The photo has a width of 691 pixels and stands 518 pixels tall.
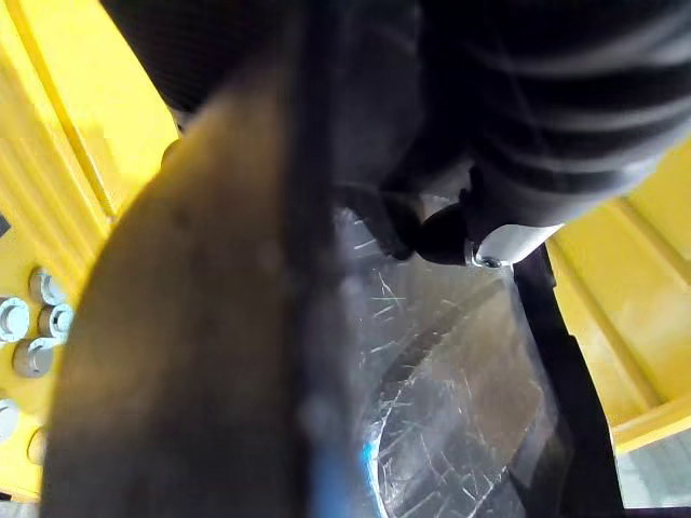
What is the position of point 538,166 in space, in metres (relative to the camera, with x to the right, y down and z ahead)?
(0.036, -0.020, 0.063)

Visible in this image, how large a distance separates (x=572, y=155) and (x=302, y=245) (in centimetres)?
5.1

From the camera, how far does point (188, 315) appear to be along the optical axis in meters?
0.047

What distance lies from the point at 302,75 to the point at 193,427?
0.052 meters

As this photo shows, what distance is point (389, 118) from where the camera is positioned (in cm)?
7.2

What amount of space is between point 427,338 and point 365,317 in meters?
0.029

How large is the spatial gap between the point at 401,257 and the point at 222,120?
0.068 metres

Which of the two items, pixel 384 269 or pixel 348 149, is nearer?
pixel 348 149

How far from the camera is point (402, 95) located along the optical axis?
0.066m

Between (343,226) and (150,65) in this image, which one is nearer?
(150,65)

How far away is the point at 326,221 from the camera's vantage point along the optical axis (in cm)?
6.2

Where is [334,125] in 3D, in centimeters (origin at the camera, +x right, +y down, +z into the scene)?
(-0.4, -2.7, 6.1)

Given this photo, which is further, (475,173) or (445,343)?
(445,343)

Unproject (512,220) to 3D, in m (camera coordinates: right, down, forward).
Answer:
(0.038, -0.012, 0.078)

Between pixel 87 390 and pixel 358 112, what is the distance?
7.1cm

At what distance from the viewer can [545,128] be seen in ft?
0.187

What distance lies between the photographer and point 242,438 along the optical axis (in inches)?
1.53

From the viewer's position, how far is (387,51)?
53mm

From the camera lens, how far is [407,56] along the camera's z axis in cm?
5.2

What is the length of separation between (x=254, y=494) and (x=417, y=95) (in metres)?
0.070

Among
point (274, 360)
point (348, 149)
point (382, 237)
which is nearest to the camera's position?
point (274, 360)

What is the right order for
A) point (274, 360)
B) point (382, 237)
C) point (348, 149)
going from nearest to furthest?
point (274, 360)
point (348, 149)
point (382, 237)

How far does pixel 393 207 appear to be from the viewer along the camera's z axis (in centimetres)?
10.1
